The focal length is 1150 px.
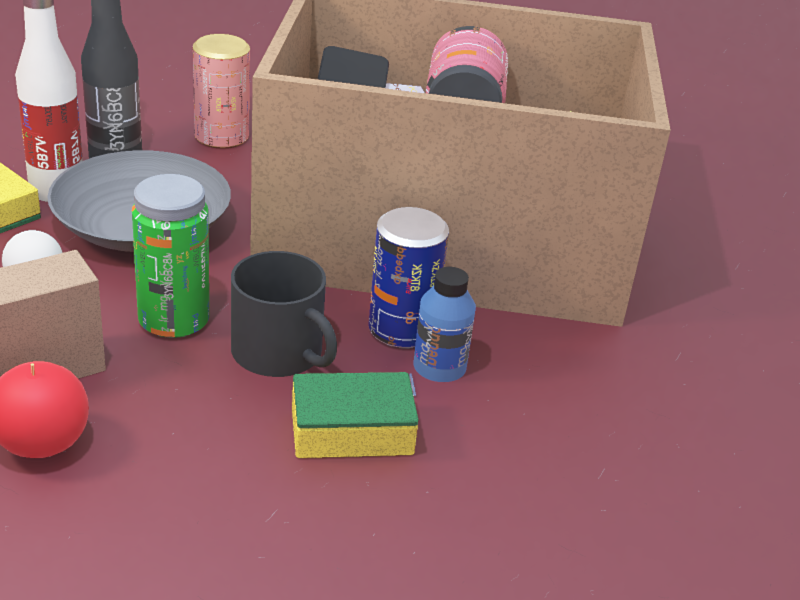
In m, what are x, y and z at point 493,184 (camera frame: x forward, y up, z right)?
(1.078, 0.109, 0.088)

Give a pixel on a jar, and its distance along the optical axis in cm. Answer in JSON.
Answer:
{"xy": [171, 255], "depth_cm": 101.7}

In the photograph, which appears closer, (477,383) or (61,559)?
(61,559)

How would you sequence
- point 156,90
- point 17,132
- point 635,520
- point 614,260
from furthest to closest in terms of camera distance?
point 156,90 > point 17,132 > point 614,260 > point 635,520

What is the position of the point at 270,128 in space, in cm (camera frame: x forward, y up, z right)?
(107.1, 16.0, -12.1)

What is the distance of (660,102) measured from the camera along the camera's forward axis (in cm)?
107.4

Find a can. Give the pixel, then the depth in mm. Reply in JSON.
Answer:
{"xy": [221, 90], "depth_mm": 1337}

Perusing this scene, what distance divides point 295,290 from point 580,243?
277mm

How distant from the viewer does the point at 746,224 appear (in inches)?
52.90

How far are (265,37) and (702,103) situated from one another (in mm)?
632

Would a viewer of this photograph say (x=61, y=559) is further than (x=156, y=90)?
No

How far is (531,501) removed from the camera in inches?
37.06

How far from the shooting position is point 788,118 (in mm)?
1595

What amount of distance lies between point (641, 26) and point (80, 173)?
0.625m

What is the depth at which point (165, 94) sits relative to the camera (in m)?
1.491

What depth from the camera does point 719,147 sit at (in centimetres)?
150.3

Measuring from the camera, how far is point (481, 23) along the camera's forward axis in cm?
124.9

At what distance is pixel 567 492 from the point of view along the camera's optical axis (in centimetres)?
95.4

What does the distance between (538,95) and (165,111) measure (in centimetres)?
48.1
